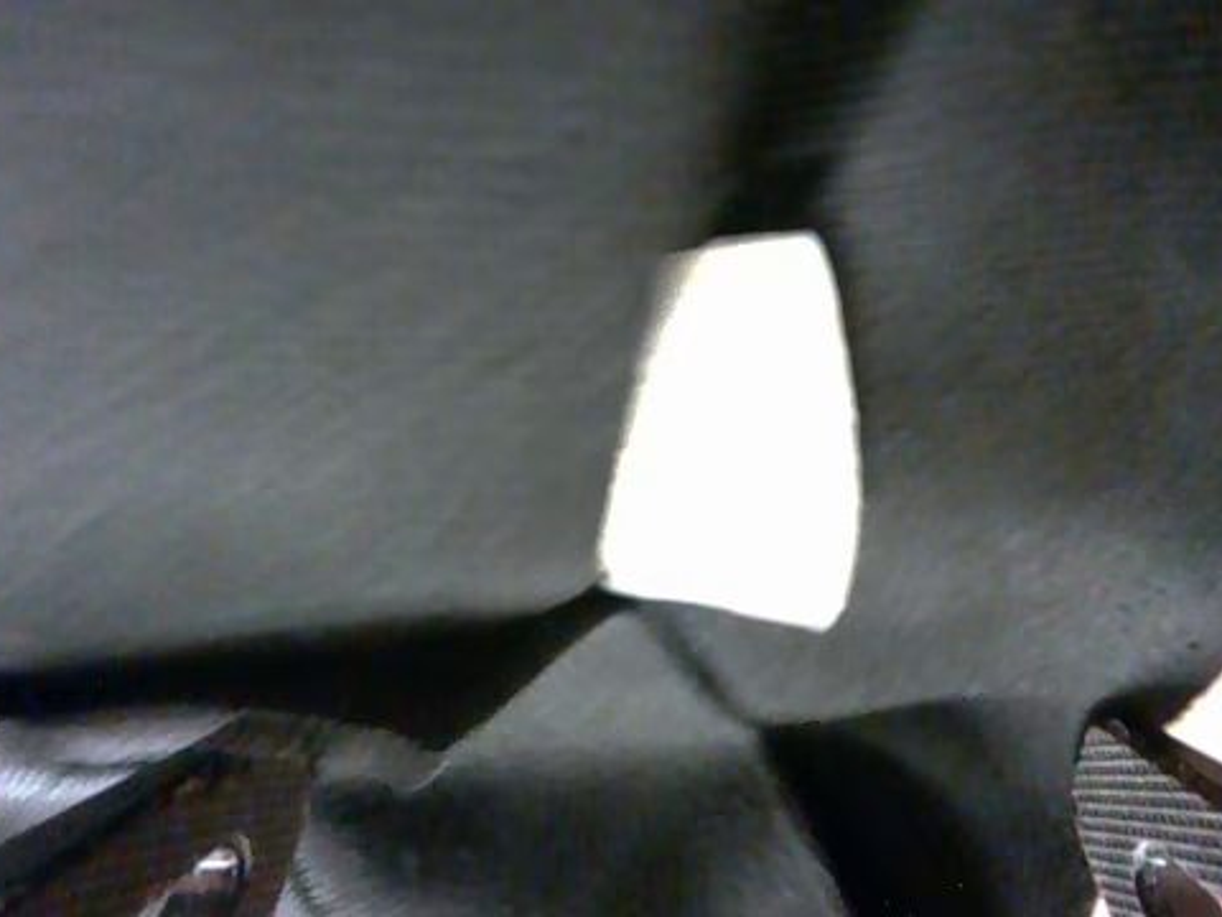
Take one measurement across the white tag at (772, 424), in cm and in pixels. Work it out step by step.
Actual span ≈ 2.5 cm
Endpoints: (635, 398), (855, 440)
Span in the image = sqrt((855 - 635)^2 + (440 - 398)^2) = 224 px
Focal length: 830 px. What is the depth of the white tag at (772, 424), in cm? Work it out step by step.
Distance from the camera = focal length * actual span / span in the image = 830 * 2.5 / 224 = 9.3 cm
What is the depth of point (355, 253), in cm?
8.2
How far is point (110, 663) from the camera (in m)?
0.112
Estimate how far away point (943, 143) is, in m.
0.075
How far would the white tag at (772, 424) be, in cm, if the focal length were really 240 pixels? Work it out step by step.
Distance from the camera = focal length * actual span / span in the image = 240 * 2.5 / 224 = 2.7 cm
